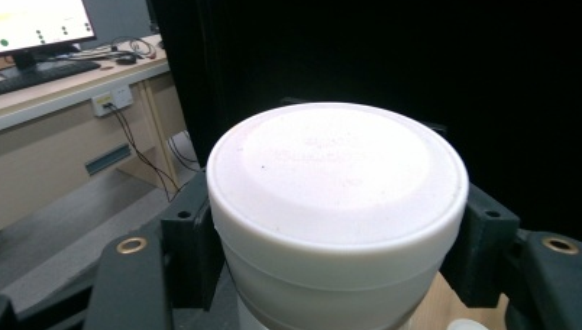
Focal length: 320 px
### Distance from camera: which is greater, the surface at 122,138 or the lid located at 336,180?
Between the surface at 122,138 and the lid located at 336,180, the greater distance from the camera belongs to the surface at 122,138.

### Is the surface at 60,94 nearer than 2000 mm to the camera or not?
Yes.

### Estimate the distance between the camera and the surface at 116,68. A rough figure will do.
Measured from the camera, the surface at 116,68 is 1268 mm away.

